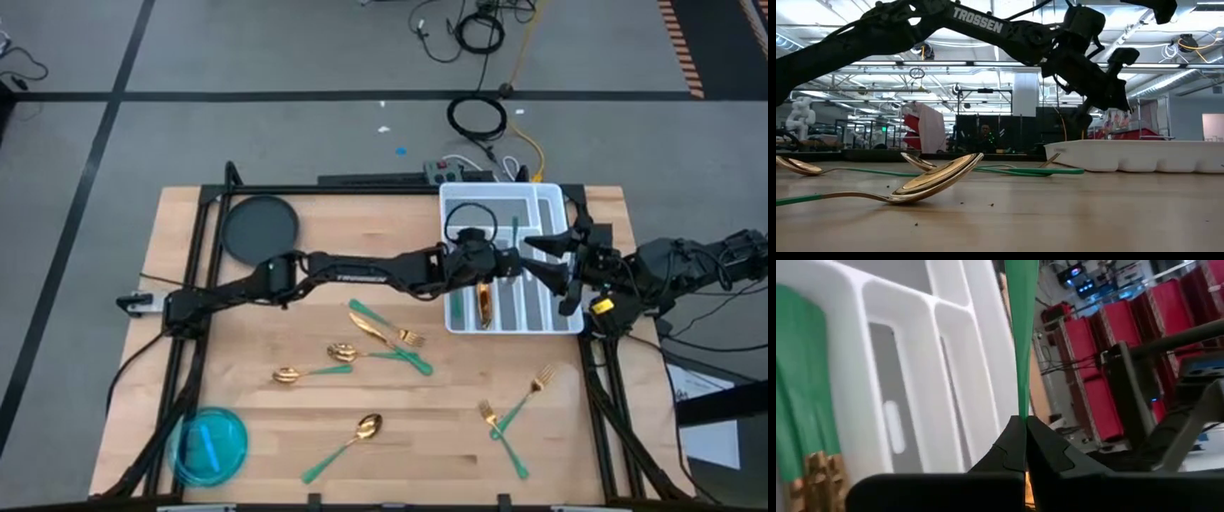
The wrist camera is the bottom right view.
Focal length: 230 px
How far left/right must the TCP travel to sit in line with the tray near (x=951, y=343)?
6.5 centimeters to the left
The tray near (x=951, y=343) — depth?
24.3 centimeters
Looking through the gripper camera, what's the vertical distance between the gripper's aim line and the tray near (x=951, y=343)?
1.7 centimeters up
